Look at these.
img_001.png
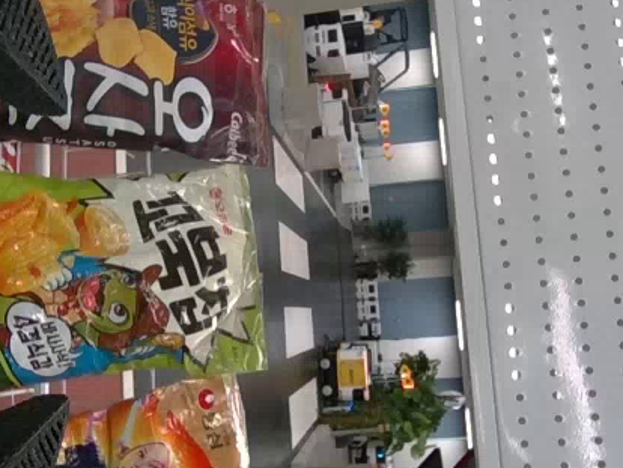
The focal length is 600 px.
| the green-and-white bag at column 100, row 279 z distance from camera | 1.3 feet |
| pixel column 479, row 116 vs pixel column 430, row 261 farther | Pixel column 430, row 261 |
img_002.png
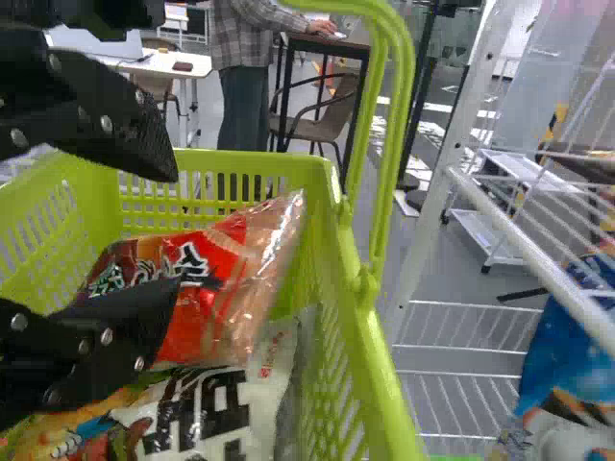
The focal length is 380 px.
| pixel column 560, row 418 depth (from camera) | 1.1 feet |
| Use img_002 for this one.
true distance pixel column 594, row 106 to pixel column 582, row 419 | 6.0 feet |
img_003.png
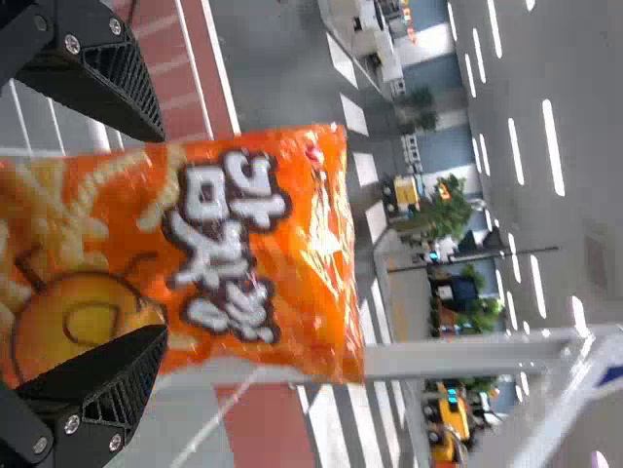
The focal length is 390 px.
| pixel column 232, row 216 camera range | 0.6 feet |
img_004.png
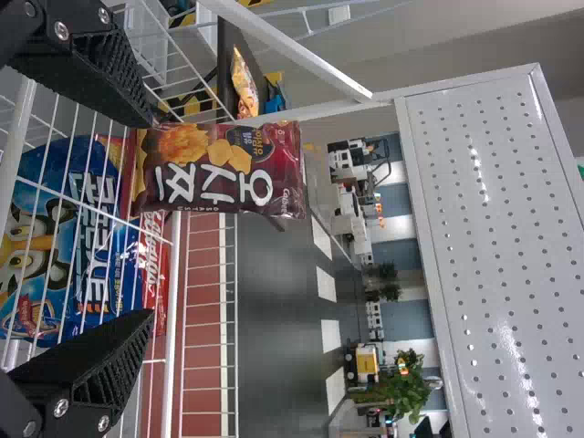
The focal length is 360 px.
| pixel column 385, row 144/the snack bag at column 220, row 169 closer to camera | The snack bag at column 220, row 169 |
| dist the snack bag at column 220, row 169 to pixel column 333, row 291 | 21.6 feet |
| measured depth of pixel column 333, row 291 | 22.4 feet |
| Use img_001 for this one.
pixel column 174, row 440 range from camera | 1.3 feet |
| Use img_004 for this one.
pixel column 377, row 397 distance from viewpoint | 21.7 feet |
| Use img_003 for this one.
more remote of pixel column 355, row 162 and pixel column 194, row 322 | Pixel column 355, row 162 |
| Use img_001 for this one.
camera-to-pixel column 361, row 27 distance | 24.7 feet |
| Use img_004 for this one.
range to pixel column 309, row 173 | 21.0 feet |
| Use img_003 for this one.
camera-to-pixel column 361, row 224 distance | 17.9 feet |
